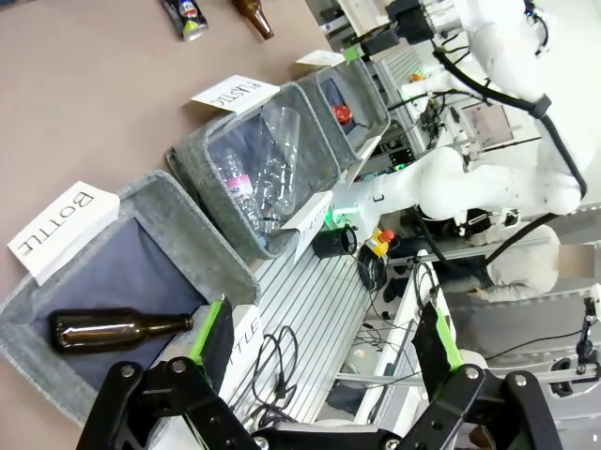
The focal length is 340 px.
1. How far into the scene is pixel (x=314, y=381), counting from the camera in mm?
869
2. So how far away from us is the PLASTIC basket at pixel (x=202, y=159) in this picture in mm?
440
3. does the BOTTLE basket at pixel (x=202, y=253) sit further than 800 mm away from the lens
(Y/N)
N
